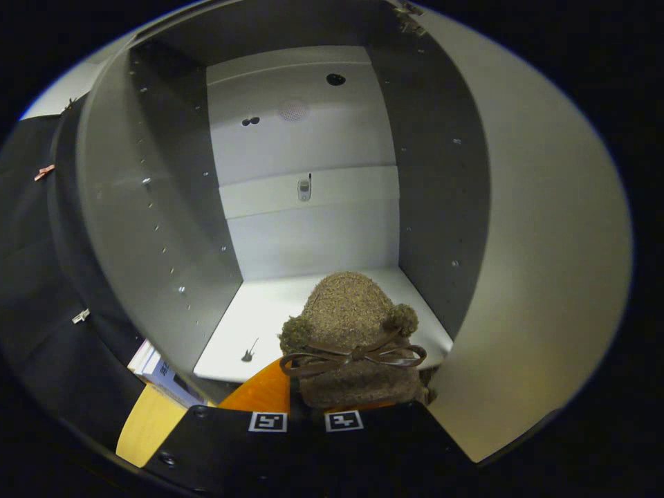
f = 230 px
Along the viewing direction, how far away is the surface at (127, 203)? 162 millimeters
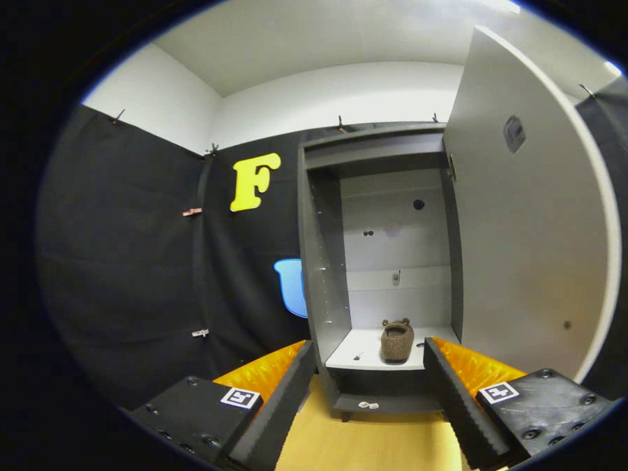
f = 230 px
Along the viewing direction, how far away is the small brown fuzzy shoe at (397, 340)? 435 millimeters
